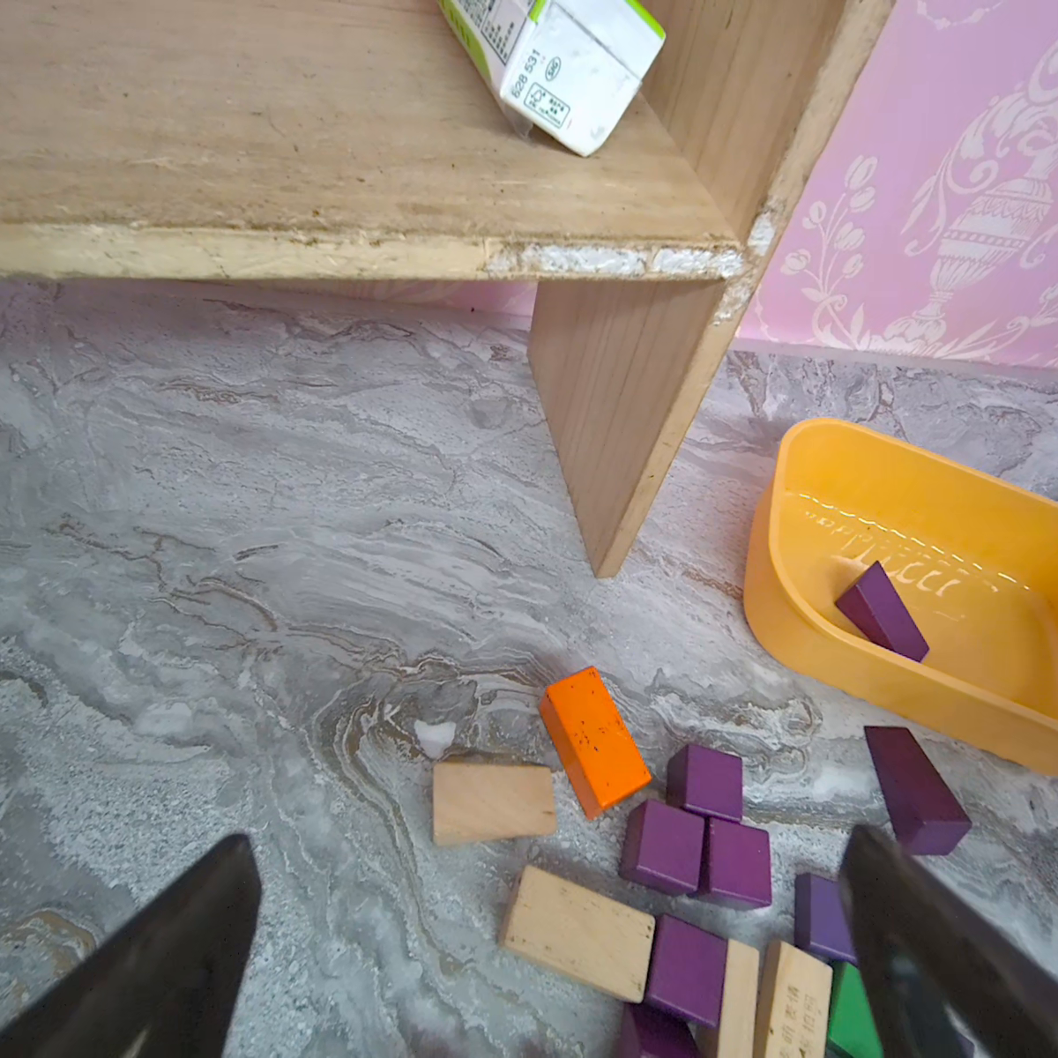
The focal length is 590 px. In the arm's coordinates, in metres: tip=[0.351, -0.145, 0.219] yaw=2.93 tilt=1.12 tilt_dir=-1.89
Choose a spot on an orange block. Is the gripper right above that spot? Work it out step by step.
Orange block: at (579, 711)
Where the gripper would land: (454, 943)
Error right in the picture ≈ 0.051 m
Error up in the picture ≈ 0.089 m
Picture right, in the arm's axes = (cos(yaw), sin(yaw)) = (cos(2.93), sin(2.93)) = (-0.978, 0.210)
Picture up, in the arm's axes = (-sin(yaw), cos(yaw)) = (-0.210, -0.978)
Move = error right × picture right + error up × picture up = 0.051 × (-0.978, 0.210) + 0.089 × (-0.210, -0.978) = (-0.069, -0.076) m
Goal = tip + move = (0.351, -0.145) + (-0.069, -0.076) = (0.282, -0.221) m
Distance to move = √((-0.069)² + (-0.076)²) = 0.103 m
Lined up (within 0.02 m)? 0.103 ≥ 0.02, so no
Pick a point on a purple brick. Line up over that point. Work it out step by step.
Purple brick: at (926, 813)
Where the gripper would land: (454, 943)
Error right in the picture ≈ 0.237 m
Error up in the picture ≈ 0.052 m
Picture right, in the arm's axes = (cos(yaw), sin(yaw)) = (cos(2.93), sin(2.93)) = (-0.978, 0.210)
Picture up, in the arm's axes = (-sin(yaw), cos(yaw)) = (-0.210, -0.978)
Move = error right × picture right + error up × picture up = 0.237 × (-0.978, 0.210) + 0.052 × (-0.210, -0.978) = (-0.243, -0.001) m
Goal = tip + move = (0.351, -0.145) + (-0.243, -0.001) = (0.108, -0.146) m
Distance to move = √((-0.243)² + (-0.001)²) = 0.243 m
Already lined up (within 0.02 m)? 0.243 ≥ 0.02, so no
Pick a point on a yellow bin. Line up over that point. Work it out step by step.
Yellow bin: at (1049, 677)
Where the gripper would land: (454, 943)
Error right in the picture ≈ 0.378 m
Error up in the picture ≈ 0.137 m
Picture right, in the arm's axes = (cos(yaw), sin(yaw)) = (cos(2.93), sin(2.93)) = (-0.978, 0.210)
Picture up, in the arm's axes = (-sin(yaw), cos(yaw)) = (-0.210, -0.978)
Move = error right × picture right + error up × picture up = 0.378 × (-0.978, 0.210) + 0.137 × (-0.210, -0.978) = (-0.398, -0.055) m
Goal = tip + move = (0.351, -0.145) + (-0.398, -0.055) = (-0.047, -0.200) m
Distance to move = √((-0.398)² + (-0.055)²) = 0.402 m
Already lined up (within 0.02 m)? 0.402 ≥ 0.02, so no
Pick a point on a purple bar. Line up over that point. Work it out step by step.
Purple bar: at (703, 773)
Where the gripper would land: (454, 943)
Error right in the picture ≈ 0.113 m
Error up in the picture ≈ 0.063 m
Picture right, in the arm's axes = (cos(yaw), sin(yaw)) = (cos(2.93), sin(2.93)) = (-0.978, 0.210)
Picture up, in the arm's axes = (-sin(yaw), cos(yaw)) = (-0.210, -0.978)
Move = error right × picture right + error up × picture up = 0.113 × (-0.978, 0.210) + 0.063 × (-0.210, -0.978) = (-0.124, -0.038) m
Goal = tip + move = (0.351, -0.145) + (-0.124, -0.038) = (0.227, -0.183) m
Distance to move = √((-0.124)² + (-0.038)²) = 0.130 m
Already lined up (within 0.02 m)? 0.130 ≥ 0.02, so no
